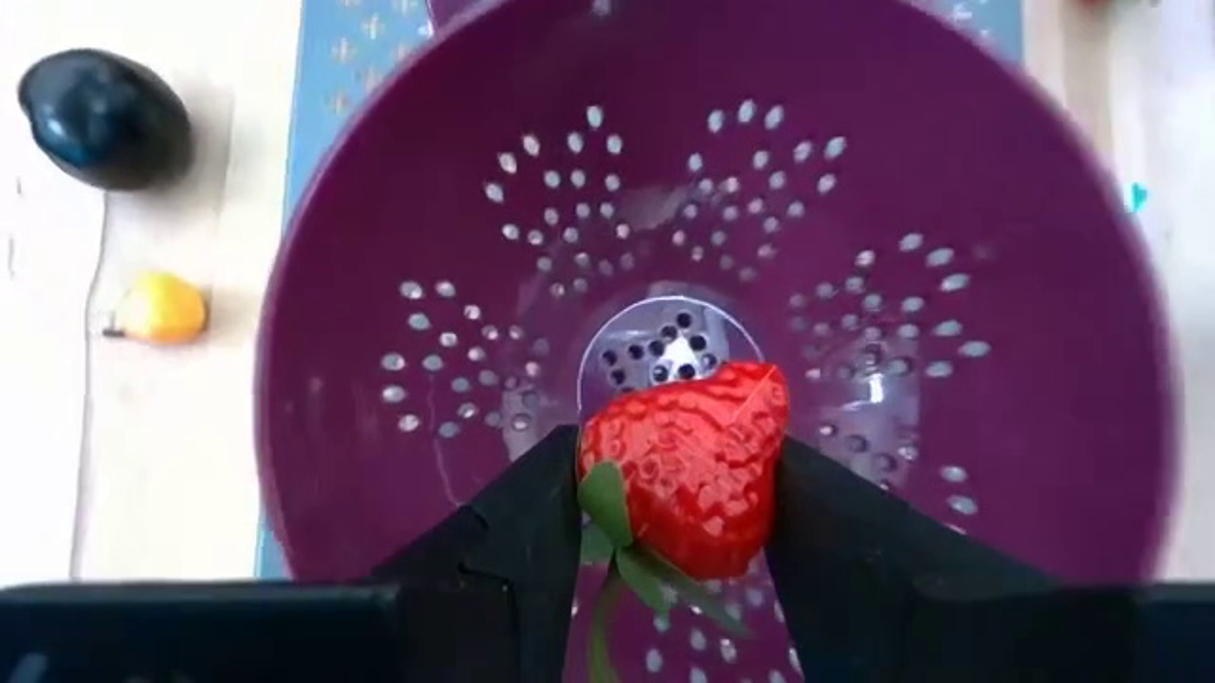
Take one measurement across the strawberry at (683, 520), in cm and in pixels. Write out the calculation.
Real size ≈ 2.7 cm
Edges: (589, 527), (773, 514)
Size in the image = √((773 - 589)² + (527 - 514)²) = 184 px
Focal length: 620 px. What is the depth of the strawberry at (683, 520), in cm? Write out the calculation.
Depth = focal length · real size / size in the image = 620 · 2.7 / 184 = 9.1 cm
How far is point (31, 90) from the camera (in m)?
0.252
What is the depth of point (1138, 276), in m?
0.112
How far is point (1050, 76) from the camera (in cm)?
33.7
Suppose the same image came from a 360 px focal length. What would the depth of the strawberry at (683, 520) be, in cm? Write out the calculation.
Depth = focal length · real size / size in the image = 360 · 2.7 / 184 = 5.3 cm
